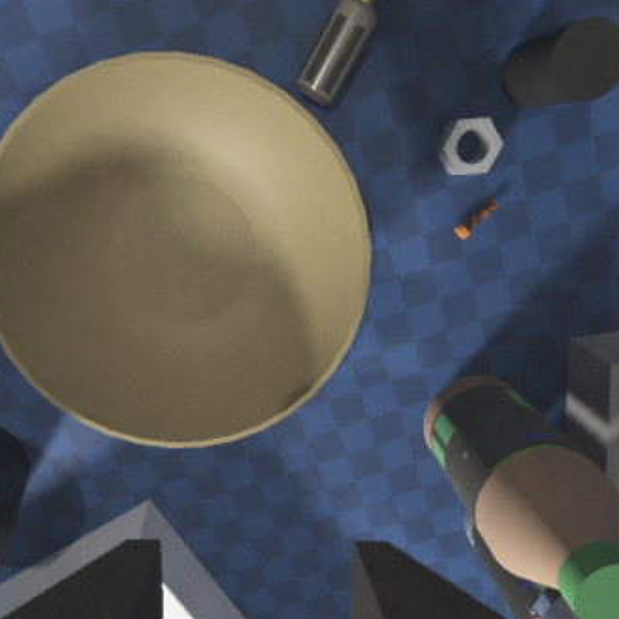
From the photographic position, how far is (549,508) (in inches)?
9.90

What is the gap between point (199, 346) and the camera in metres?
0.33

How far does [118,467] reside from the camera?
14.05 inches

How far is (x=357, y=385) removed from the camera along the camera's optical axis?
35.8cm

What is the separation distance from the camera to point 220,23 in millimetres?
303

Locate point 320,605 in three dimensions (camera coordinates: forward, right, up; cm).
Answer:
(39.6, 0.8, -19.7)

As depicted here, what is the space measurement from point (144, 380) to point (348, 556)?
180mm

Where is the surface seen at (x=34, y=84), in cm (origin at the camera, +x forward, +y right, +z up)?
(30.0, -13.5, 11.0)

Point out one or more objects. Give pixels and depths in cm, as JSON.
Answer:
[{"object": "bowl", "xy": [171, 250], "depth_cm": 32.3}, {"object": "bolt", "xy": [474, 220], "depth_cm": 33.4}, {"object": "bottle", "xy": [538, 500], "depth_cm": 25.5}, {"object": "screwdriver", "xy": [357, 12], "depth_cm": 28.9}, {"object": "nut", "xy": [484, 153], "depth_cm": 32.2}, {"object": "cylinder", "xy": [566, 64], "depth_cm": 27.2}]

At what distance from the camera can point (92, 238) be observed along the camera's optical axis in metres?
0.32

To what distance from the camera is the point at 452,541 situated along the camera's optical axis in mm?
392

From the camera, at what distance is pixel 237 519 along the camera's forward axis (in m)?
0.37
